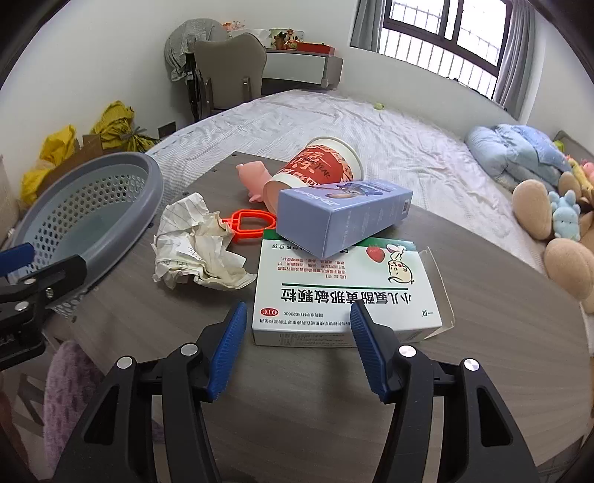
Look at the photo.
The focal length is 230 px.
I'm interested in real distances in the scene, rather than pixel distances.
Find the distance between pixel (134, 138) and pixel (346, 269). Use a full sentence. A string stretched from pixel (134, 138) to pixel (346, 269) would measure 54.4in.
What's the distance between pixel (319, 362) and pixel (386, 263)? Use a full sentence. The Euclidean distance from pixel (319, 362) to pixel (386, 263) measures 3.3in.
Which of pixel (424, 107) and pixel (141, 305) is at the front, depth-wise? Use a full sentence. Comparing how far pixel (424, 107) and pixel (141, 305) are from the camera, the nearer is pixel (141, 305).
